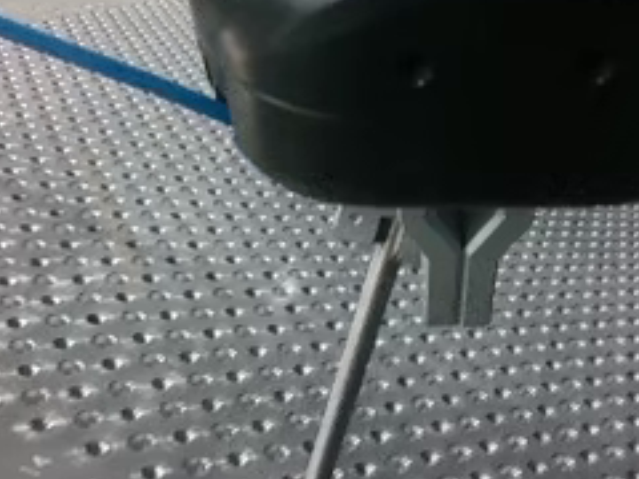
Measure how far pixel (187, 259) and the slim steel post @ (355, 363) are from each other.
Pixel (187, 259) and the slim steel post @ (355, 363) are 6.8 inches apart.
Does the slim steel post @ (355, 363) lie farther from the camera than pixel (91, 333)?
No.
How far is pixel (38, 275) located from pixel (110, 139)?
The real-world distance between pixel (38, 275) and pixel (110, 139) is approximately 6.1 inches.
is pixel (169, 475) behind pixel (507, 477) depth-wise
No.
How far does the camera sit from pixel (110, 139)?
Pixel (110, 139) lies at roughly 18.9 inches from the camera.
